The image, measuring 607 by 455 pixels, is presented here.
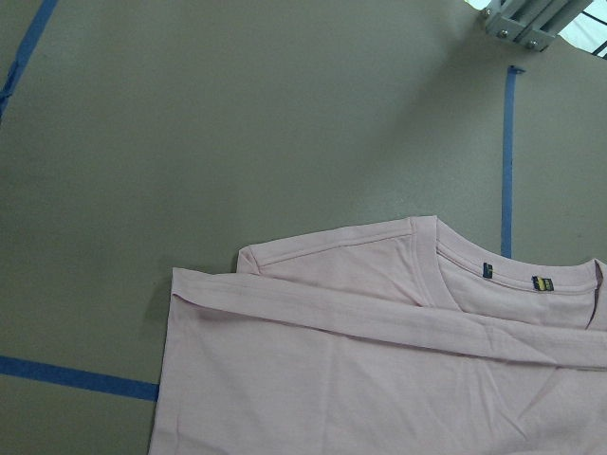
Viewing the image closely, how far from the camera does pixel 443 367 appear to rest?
322 millimetres

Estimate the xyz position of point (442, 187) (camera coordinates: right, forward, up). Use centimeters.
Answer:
(11.6, 37.1, 3.6)

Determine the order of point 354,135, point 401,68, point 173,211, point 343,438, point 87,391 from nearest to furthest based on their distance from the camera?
point 87,391 < point 343,438 < point 173,211 < point 354,135 < point 401,68

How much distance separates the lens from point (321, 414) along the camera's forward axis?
289mm

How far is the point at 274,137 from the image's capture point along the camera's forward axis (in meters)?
0.347

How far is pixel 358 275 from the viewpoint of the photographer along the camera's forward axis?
328 millimetres

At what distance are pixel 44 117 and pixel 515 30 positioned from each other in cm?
41.8

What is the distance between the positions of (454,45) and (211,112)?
0.247 metres

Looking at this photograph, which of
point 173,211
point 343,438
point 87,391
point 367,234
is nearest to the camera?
point 87,391

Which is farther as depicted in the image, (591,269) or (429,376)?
(591,269)

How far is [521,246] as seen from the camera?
0.371m

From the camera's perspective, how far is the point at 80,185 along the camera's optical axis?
0.301m

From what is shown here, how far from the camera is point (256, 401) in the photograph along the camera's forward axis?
0.283 meters

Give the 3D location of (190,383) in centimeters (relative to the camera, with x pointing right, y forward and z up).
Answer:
(-7.2, 27.9, -9.7)

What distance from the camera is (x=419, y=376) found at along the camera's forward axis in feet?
1.037

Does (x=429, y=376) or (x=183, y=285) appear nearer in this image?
(x=183, y=285)

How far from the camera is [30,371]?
0.261 m

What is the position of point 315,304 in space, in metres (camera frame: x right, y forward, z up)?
(0.008, 0.311, -0.053)

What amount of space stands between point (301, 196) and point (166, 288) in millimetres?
119

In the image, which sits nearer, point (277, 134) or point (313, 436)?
point (313, 436)

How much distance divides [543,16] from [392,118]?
0.180 metres

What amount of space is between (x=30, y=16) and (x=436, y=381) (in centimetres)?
40.4

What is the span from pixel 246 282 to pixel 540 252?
0.823 ft
